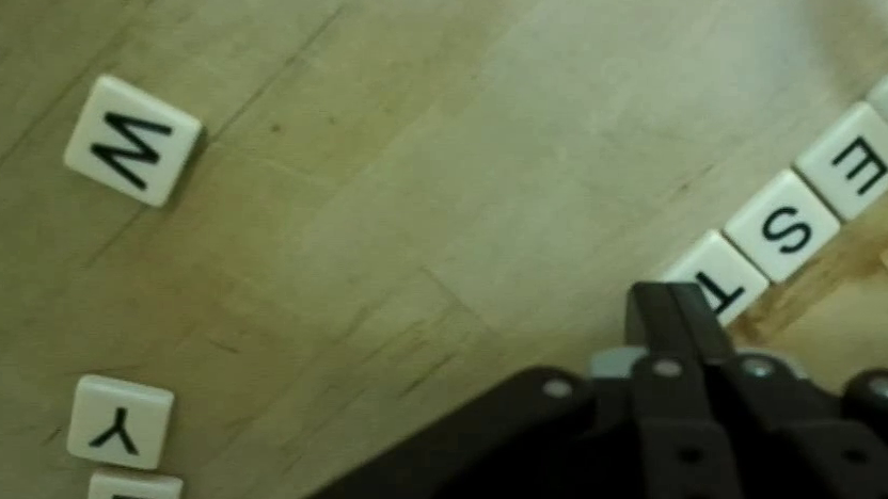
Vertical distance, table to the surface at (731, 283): 0 mm
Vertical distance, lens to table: 152 mm
